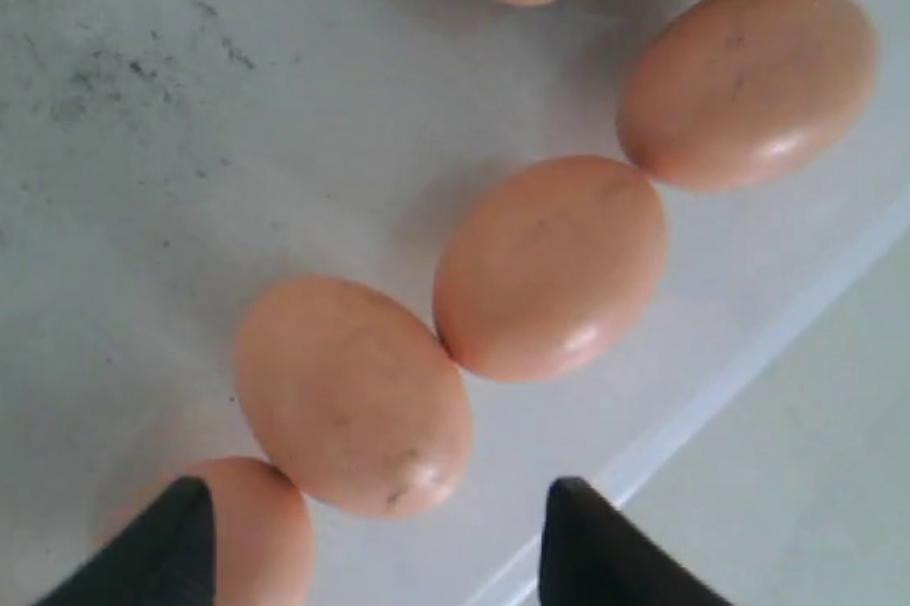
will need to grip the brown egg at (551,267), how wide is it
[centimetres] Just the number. 5.6
